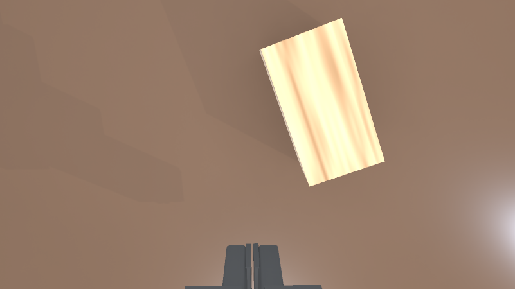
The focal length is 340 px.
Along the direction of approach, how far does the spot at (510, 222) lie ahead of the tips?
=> 28 millimeters
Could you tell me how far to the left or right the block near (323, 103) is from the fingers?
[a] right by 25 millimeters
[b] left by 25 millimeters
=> [a]
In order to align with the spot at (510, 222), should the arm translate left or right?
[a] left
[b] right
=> [b]
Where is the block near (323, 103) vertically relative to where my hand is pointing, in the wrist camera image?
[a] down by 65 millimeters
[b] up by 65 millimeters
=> [b]
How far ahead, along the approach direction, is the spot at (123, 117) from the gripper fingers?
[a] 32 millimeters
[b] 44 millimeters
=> [a]
